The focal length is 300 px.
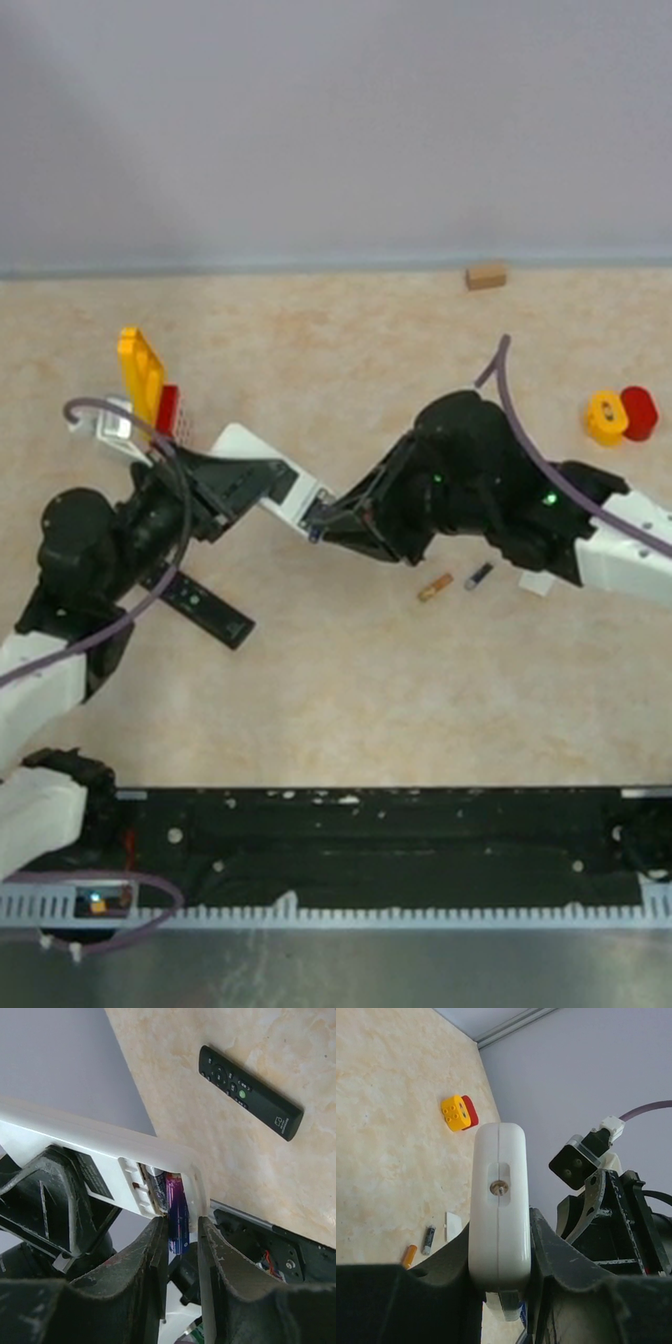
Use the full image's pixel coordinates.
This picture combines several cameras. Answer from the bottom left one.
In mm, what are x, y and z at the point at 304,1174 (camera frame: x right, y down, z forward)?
(155, -1, 332)

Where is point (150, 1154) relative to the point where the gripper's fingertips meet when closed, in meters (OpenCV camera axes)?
(-0.014, -0.030, -0.022)

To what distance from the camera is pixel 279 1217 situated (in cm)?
41.5

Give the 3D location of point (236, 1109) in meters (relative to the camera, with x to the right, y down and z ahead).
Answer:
(0.088, -0.085, 0.380)

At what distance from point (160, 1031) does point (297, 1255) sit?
1.237 feet

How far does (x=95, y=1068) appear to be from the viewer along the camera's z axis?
63.4cm

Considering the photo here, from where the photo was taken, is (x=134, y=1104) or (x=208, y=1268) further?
(x=134, y=1104)

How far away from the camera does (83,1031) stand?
61.3 centimetres

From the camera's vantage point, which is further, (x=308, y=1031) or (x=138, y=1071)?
(x=138, y=1071)

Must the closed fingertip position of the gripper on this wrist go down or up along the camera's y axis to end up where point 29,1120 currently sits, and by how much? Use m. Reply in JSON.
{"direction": "up", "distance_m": 0.049}

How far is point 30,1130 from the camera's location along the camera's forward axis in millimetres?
152

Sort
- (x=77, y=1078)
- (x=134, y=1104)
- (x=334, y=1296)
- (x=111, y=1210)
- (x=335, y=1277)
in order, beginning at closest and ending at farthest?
(x=334, y=1296), (x=111, y=1210), (x=335, y=1277), (x=77, y=1078), (x=134, y=1104)

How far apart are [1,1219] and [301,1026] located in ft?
0.927

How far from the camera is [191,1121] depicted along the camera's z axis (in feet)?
1.613

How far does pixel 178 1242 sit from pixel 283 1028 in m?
0.228

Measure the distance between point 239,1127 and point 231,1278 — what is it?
34.3cm

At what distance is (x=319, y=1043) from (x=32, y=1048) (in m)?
0.523

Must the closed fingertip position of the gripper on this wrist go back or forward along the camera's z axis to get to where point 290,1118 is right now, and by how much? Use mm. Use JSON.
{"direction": "forward", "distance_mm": 143}

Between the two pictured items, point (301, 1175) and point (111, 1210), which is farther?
point (301, 1175)

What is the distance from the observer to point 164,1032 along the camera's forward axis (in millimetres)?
438

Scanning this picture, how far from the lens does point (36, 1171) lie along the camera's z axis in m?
0.163

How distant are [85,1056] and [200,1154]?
31.6 centimetres

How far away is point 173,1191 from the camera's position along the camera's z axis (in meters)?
0.134

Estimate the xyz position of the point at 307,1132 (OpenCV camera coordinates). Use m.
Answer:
(0.143, -0.044, 0.298)

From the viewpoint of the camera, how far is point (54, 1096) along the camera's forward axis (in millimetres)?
611

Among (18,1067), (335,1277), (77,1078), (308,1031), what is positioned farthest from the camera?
(77,1078)

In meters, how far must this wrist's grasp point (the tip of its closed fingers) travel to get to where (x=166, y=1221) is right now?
0.020
